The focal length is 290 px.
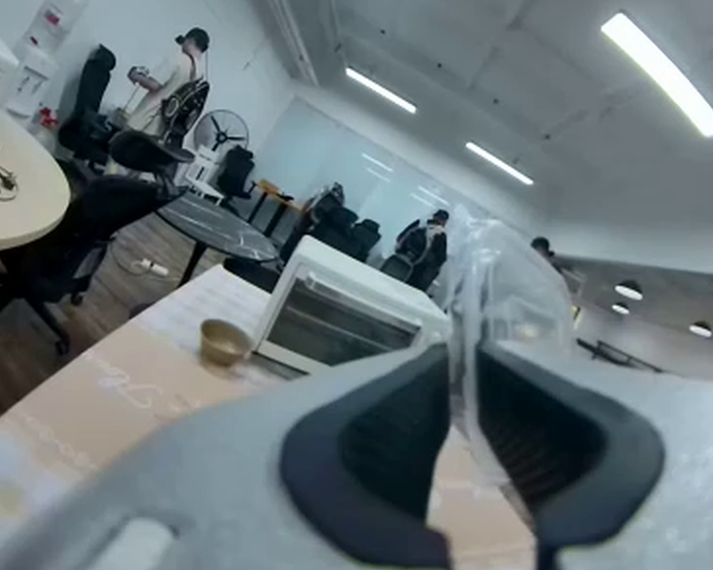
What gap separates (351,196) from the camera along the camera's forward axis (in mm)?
4969

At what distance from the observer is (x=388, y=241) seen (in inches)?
199.38

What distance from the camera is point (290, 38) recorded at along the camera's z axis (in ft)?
10.504

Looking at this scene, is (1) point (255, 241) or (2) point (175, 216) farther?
(1) point (255, 241)

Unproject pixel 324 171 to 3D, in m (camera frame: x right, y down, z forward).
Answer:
(-0.616, -1.886, 4.909)

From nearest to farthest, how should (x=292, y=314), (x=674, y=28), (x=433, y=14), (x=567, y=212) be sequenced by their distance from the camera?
(x=292, y=314)
(x=674, y=28)
(x=433, y=14)
(x=567, y=212)

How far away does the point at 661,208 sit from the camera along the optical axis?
238.4 cm

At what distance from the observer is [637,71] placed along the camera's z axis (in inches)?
59.17

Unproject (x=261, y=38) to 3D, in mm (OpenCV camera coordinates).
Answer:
(-1562, -3213, 3278)

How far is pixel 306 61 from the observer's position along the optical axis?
148.12 inches

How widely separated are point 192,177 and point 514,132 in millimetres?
5065

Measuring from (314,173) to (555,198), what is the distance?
15.165 ft

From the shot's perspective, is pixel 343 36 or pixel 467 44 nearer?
pixel 467 44

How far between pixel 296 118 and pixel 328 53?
1.338 meters

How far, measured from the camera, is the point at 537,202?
188.22 inches

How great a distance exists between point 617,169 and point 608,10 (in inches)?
120.29

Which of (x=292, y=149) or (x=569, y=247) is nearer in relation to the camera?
(x=569, y=247)

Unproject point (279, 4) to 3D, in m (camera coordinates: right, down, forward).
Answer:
(-1.145, -3.036, 2.523)

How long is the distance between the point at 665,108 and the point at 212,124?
579.1cm

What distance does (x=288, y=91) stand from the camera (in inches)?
186.58

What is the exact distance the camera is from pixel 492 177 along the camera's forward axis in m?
4.757

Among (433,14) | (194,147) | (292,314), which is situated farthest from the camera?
(194,147)

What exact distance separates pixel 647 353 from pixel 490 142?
538.4 cm
